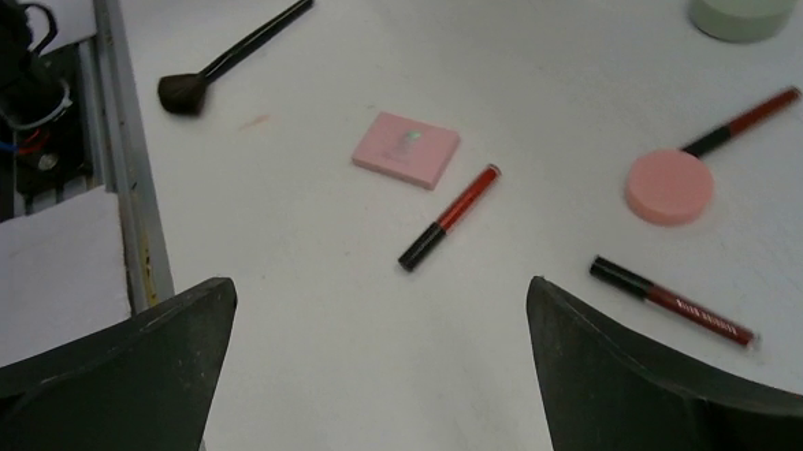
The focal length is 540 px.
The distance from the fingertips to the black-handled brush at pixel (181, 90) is 437 millimetres.
